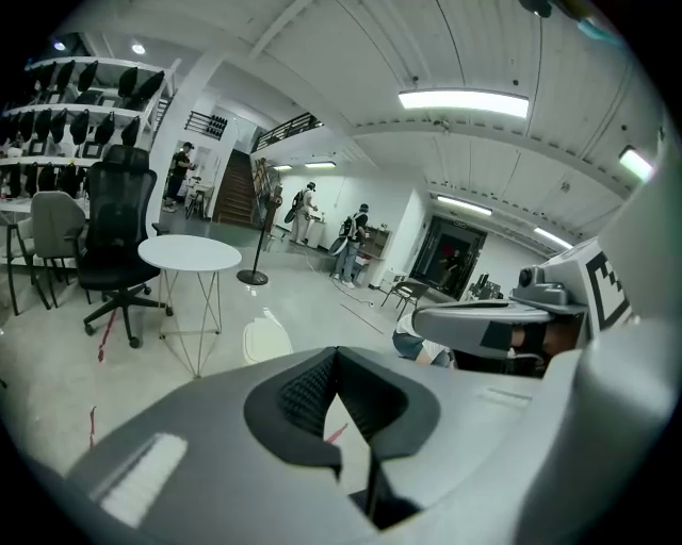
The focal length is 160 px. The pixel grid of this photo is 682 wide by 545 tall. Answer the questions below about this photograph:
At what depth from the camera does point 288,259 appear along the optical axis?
107.87 inches

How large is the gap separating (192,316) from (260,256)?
4.849 ft

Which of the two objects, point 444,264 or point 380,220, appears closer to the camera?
point 380,220

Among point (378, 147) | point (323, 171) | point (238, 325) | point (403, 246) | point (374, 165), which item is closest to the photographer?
point (238, 325)

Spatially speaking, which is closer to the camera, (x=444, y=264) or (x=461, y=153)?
(x=461, y=153)

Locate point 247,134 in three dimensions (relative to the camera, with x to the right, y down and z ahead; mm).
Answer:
(-4304, -6475, 5680)

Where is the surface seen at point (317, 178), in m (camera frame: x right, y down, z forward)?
(-0.665, -2.893, 4.621)

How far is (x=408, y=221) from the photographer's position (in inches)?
133.16

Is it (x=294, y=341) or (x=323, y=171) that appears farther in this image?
(x=323, y=171)

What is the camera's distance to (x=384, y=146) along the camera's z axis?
259.7 cm

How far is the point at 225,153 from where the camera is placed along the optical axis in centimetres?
260.6

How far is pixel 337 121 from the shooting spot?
2116mm

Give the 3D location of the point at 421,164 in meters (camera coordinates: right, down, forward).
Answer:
(1.711, -2.183, 2.740)

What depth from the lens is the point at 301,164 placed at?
505.6 cm

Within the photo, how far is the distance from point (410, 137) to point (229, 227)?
3.864m

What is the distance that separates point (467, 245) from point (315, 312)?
17.905 feet

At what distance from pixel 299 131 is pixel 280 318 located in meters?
5.240

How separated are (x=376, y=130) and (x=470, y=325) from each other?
9.999 feet

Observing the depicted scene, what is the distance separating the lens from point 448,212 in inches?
162.92

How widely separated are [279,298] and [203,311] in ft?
2.722

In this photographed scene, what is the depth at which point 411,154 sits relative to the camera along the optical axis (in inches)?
100.44

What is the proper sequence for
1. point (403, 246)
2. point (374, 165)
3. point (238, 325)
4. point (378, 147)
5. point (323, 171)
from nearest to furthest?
point (238, 325), point (378, 147), point (374, 165), point (403, 246), point (323, 171)

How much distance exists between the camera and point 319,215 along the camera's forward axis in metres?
4.363
